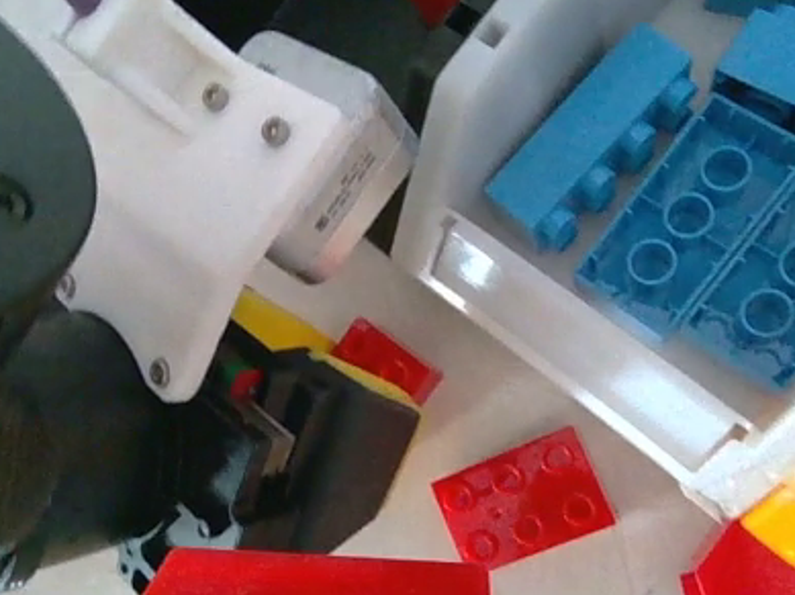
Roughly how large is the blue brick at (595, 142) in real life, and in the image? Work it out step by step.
Real size: about 6.5 cm
Endpoints: (518, 224), (682, 50)
Size in pixels = sqrt((682 - 518)^2 + (224 - 50)^2) = 239 px
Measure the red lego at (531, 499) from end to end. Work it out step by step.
Real size: about 4.7 cm
Endpoints: (452, 532), (594, 474)
Size in pixels = sqrt((594 - 452)^2 + (532 - 474)^2) = 153 px
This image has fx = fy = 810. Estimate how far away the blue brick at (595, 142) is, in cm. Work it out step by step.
Distance from the camera = focal length * real size / size in pixels = 810 * 6.5 / 239 = 22.0 cm
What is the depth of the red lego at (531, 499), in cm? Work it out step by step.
Distance from the camera = focal length * real size / size in pixels = 810 * 4.7 / 153 = 24.9 cm
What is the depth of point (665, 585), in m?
0.24
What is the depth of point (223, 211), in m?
0.16
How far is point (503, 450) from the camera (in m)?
0.27
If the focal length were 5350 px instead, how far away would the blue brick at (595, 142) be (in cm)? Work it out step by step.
Distance from the camera = focal length * real size / size in pixels = 5350 * 6.5 / 239 = 145.5 cm
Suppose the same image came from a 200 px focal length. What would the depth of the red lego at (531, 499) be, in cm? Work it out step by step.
Distance from the camera = focal length * real size / size in pixels = 200 * 4.7 / 153 = 6.1 cm
